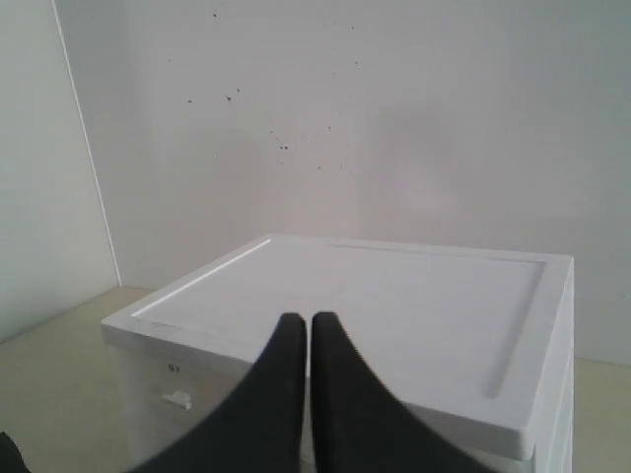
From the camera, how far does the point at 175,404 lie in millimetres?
407

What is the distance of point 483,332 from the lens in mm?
346

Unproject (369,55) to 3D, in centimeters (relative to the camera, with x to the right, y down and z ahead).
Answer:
(7.9, -23.0, 70.2)

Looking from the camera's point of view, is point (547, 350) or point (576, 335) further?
point (576, 335)

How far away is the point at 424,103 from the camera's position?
2.238 ft

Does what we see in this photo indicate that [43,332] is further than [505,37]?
Yes

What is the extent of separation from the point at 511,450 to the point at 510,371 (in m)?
0.055

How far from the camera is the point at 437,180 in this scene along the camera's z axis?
70.3 cm

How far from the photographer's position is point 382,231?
2.525ft

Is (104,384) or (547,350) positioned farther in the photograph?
(104,384)

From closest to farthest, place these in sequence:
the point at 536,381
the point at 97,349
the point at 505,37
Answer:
the point at 536,381, the point at 505,37, the point at 97,349

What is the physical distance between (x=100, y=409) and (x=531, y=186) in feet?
2.188

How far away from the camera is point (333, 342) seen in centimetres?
9.9

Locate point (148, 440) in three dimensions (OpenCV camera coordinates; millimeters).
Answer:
(-150, 204, 443)

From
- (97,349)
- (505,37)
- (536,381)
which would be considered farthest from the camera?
(97,349)

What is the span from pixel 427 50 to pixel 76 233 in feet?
2.679

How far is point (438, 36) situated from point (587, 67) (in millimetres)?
183

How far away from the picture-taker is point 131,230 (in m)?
1.067

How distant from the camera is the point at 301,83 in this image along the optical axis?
2.514 ft

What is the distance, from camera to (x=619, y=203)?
60.1 cm

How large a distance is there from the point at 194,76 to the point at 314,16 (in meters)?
0.257

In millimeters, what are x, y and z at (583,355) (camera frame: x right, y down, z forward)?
(370, 192, 675)

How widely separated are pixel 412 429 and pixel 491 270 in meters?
0.404
